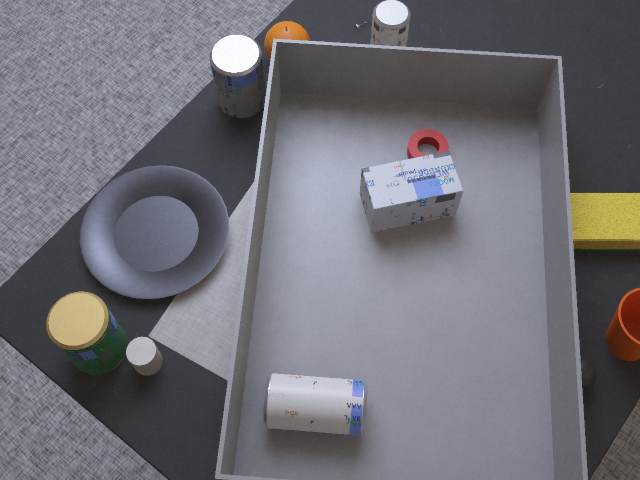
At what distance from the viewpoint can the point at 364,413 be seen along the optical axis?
95.3 cm

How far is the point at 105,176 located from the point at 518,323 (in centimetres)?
138.6

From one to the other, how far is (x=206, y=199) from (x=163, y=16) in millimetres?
1407

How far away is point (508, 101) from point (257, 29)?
51.30 inches

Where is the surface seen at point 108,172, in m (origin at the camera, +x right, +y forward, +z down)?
(-0.563, 2.143, -0.180)

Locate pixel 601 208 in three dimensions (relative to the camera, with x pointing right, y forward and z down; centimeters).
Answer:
(38.6, 110.3, -4.3)

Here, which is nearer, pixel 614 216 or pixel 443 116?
pixel 614 216

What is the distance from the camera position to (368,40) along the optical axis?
1.275m

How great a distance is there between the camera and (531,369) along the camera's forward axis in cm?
103.8

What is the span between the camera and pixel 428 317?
3.508ft

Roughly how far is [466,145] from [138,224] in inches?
19.23

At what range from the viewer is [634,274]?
43.24 inches

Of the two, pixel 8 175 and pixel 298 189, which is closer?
pixel 298 189

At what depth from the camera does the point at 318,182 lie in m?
1.160

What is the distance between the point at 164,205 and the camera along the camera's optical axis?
45.00 inches

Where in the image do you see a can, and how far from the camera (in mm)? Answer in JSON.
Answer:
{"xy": [238, 75], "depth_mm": 1115}

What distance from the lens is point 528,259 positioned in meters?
1.105

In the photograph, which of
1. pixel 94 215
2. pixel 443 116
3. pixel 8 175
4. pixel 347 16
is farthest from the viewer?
pixel 8 175
